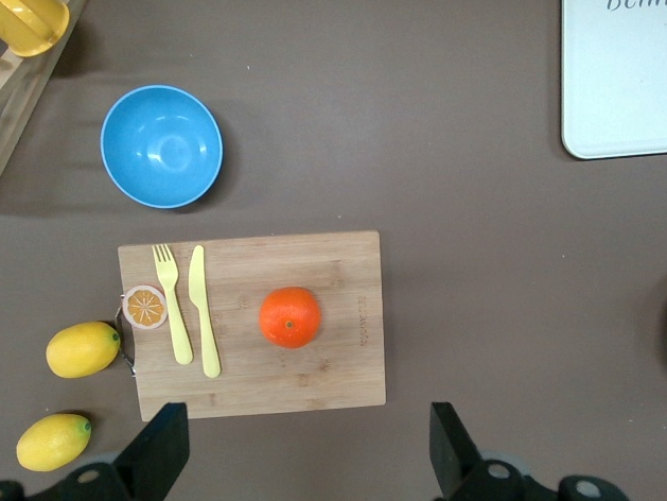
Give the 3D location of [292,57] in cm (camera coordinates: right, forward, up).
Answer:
(-5.1, 50.4, 23.5)

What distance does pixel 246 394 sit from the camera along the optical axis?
54.6 centimetres

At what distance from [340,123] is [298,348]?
0.965ft

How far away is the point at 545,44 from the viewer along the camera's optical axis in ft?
1.681

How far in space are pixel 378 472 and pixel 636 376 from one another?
0.395 meters

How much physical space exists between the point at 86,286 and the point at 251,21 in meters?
0.393

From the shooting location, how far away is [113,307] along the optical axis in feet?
1.760

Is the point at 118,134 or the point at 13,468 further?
the point at 13,468

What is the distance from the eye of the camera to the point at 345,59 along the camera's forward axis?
0.507 meters

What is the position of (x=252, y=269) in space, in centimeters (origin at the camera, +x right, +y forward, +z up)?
(-10.3, 52.4, -2.4)

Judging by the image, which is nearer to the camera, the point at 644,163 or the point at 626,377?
the point at 644,163

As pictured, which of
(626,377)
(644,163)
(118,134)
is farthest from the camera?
(626,377)

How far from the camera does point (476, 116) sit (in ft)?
1.710

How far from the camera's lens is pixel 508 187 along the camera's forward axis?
1.754 ft

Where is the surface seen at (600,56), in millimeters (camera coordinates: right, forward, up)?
(337, 514, 244)

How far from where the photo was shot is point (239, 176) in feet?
1.709

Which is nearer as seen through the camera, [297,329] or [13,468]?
[297,329]

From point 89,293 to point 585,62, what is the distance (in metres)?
0.701

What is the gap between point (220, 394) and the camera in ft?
1.788

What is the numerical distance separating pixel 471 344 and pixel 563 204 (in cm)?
22.4

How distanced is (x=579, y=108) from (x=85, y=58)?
0.616 m

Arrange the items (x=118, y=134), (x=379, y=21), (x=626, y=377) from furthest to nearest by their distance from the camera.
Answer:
(x=626, y=377)
(x=379, y=21)
(x=118, y=134)

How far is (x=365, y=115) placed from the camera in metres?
0.516
